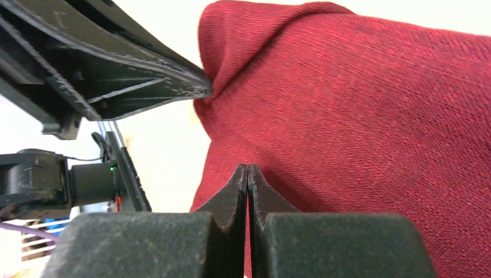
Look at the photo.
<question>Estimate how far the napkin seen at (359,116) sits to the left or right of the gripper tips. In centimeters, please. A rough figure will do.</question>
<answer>Maybe 5 cm right.</answer>
